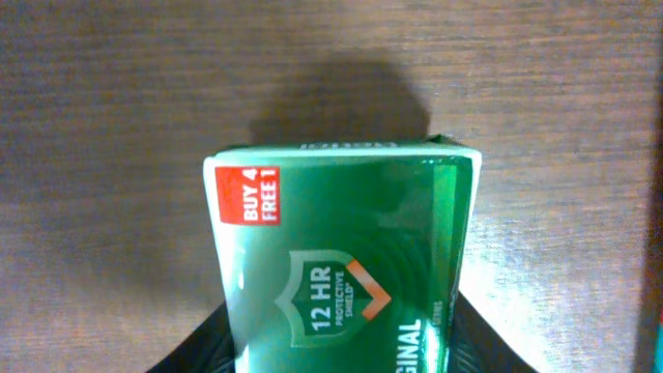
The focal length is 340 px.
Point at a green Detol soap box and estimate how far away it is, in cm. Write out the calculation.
Location: (339, 216)
Edges: (219, 254), (461, 254)
Span in the image = 461 - 219 = 242 px
Physical span ~ 4.9 cm
Distance from the camera = focal length * physical span / span in the image = 340 * 4.9 / 242 = 6.9 cm
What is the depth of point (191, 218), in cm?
9.5
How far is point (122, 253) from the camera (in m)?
0.096
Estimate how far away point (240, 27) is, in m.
0.084
